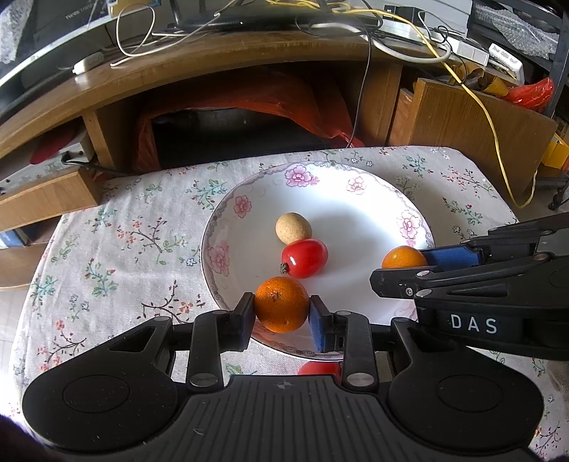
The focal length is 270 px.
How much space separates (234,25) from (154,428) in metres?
0.42

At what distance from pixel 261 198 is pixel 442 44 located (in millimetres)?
394

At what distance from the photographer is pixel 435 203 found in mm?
258

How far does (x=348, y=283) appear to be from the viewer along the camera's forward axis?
0.659 ft

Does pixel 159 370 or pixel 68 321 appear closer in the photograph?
pixel 159 370

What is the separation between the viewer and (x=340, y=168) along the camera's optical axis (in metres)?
0.24

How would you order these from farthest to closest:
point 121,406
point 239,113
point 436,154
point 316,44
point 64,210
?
point 239,113 → point 436,154 → point 64,210 → point 316,44 → point 121,406

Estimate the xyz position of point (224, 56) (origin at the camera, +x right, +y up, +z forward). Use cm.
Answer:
(-5.9, 18.2, 21.3)

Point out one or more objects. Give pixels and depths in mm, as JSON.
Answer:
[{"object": "red tomato", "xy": [305, 258], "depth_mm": 188}, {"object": "white flowered plate", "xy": [356, 220], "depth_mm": 237}, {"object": "wooden TV cabinet", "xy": [213, 68], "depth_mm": 221}, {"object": "small tan fruit", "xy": [293, 228], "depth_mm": 206}, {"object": "red fruit", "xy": [318, 368], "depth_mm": 150}, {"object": "orange", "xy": [282, 305], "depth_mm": 135}]

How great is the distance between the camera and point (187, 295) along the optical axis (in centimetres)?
20.1

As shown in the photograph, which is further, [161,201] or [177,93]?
[177,93]

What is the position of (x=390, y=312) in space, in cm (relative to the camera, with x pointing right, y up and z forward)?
(7.6, -5.1, 17.5)

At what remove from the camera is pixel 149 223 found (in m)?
0.25

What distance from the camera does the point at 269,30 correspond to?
282 mm

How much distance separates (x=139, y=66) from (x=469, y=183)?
0.41 metres

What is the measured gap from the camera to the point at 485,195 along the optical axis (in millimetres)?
260

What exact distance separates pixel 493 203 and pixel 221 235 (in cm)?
31.4

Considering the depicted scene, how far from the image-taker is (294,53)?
9.13 inches
